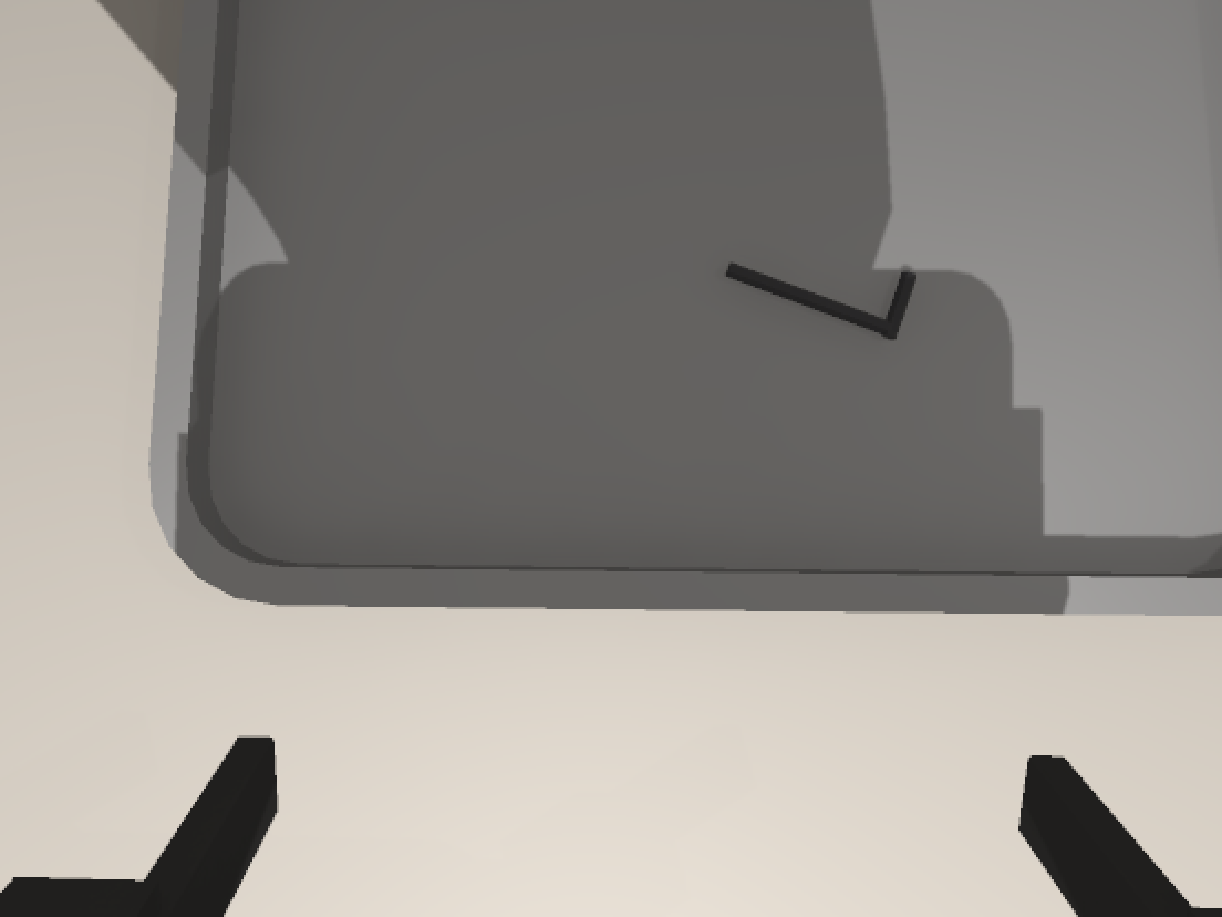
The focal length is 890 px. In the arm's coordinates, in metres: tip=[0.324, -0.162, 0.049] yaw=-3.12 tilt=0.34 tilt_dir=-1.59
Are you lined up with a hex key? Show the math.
Hex key: at (829, 304)
Going straight down, the gripper lands at: (628, 713)
Offset right in the image ~ 0.038 m
Offset up in the image ~ 0.079 m
Image right, in the arm's axes = (cos(yaw), sin(yaw)) = (cos(-3.12), sin(-3.12)) = (-1.000, -0.022)
Image up, in the arm's axes = (-sin(yaw), cos(yaw)) = (0.022, -1.000)
Move = offset right * image right + offset up * image up = 0.038 * (-1.000, -0.022) + 0.079 * (0.022, -1.000) = (-0.036, -0.080) m
New position = tip + move = (0.324, -0.162) + (-0.036, -0.080) = (0.288, -0.242) m
Distance to move = sqrt((-0.036)**2 + (-0.080)**2) = 0.088 m
Lined up (within 0.02 m)? 0.088 >= 0.02, so no
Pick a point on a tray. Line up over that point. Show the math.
Tray: at (667, 109)
Going straight down, the gripper lands at: (628, 713)
Offset right in the image ~ 0.006 m
Offset up in the image ~ 0.120 m
Image right, in the arm's axes = (cos(yaw), sin(yaw)) = (cos(-3.12), sin(-3.12)) = (-1.000, -0.022)
Image up, in the arm's axes = (-sin(yaw), cos(yaw)) = (0.022, -1.000)
Move = offset right * image right + offset up * image up = 0.006 * (-1.000, -0.022) + 0.120 * (0.022, -1.000) = (-0.003, -0.120) m
New position = tip + move = (0.324, -0.162) + (-0.003, -0.120) = (0.321, -0.282) m
Distance to move = sqrt((-0.003)**2 + (-0.120)**2) = 0.120 m
Already lined up (within 0.02 m)? 0.120 >= 0.02, so no
